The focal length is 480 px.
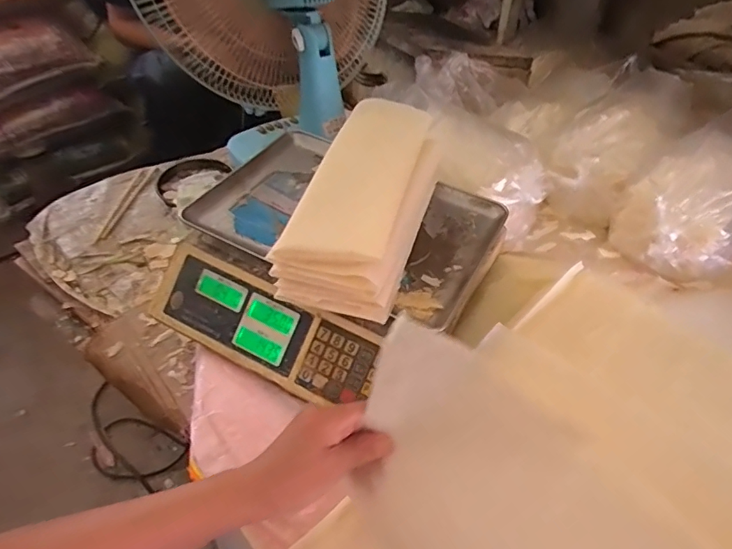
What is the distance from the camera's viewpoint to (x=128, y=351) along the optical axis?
671mm

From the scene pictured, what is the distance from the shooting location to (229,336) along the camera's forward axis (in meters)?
0.564

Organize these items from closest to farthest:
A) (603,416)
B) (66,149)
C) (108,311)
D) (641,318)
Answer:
(603,416), (641,318), (108,311), (66,149)

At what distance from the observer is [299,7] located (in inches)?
28.60

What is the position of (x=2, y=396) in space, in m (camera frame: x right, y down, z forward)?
(-0.810, 0.278, 1.145)

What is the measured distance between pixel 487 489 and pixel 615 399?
0.206 metres

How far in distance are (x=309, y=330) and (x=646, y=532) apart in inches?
14.94

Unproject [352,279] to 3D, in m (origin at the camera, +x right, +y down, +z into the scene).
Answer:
(-0.011, 0.005, 0.450)

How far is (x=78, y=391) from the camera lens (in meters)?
1.140

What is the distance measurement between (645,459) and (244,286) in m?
0.468

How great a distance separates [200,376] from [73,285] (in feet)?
1.128

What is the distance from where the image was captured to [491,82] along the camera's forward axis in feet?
2.943

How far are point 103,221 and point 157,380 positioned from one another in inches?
13.78

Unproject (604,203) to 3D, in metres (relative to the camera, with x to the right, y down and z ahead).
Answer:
(0.370, -0.110, 0.712)

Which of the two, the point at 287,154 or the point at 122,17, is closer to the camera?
the point at 287,154

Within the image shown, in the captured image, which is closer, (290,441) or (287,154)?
(290,441)

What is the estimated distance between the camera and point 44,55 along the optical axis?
4.708ft

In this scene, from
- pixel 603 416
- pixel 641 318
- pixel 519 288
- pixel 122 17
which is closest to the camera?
pixel 603 416

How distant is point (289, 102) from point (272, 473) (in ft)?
2.608

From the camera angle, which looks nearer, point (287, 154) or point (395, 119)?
point (395, 119)

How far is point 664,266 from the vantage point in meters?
0.651

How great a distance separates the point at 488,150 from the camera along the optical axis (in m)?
0.660

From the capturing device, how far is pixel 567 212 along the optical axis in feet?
2.417
